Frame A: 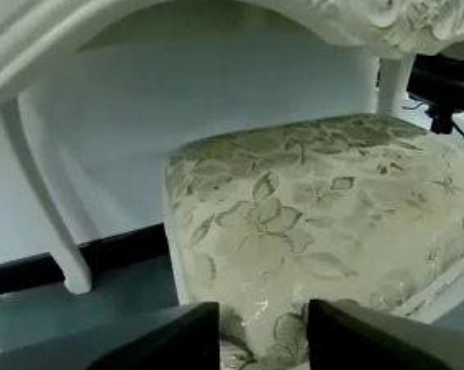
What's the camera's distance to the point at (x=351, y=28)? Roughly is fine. 13cm.
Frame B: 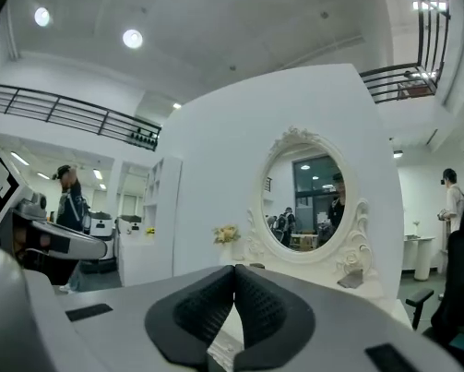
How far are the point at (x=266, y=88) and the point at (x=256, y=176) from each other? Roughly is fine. 80cm.
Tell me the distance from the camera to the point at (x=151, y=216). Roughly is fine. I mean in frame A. 65cm.
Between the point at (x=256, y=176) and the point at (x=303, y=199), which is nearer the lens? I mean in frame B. The point at (x=303, y=199).
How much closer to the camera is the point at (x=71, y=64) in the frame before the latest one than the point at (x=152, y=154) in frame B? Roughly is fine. 305cm.
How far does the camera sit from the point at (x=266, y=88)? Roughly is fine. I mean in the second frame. 105cm.
